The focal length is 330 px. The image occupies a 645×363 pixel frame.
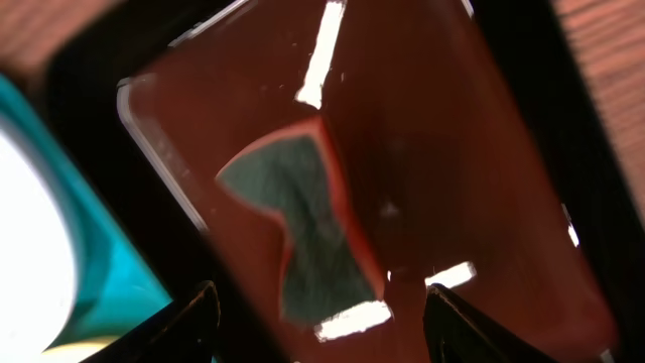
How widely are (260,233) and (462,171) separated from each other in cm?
11.0

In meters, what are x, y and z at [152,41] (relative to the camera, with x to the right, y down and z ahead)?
(-0.077, -0.064, 0.150)

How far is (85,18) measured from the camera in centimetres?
16.4

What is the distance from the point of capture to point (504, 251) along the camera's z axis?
0.556 ft

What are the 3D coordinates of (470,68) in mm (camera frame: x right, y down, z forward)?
(70, -52, 151)

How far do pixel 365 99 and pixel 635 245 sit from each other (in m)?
0.132

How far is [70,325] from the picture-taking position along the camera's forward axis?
0.657 ft

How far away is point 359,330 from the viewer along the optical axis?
0.616ft

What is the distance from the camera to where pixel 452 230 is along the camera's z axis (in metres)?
0.170

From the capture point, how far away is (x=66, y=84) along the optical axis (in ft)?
0.450

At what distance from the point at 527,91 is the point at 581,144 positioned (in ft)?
0.102

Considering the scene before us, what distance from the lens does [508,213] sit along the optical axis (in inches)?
6.49

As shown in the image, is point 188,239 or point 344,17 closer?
point 344,17

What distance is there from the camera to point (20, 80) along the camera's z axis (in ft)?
0.573

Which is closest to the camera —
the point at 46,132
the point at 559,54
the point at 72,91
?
the point at 559,54

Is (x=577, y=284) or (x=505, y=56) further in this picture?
(x=577, y=284)

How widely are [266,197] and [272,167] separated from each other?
15mm
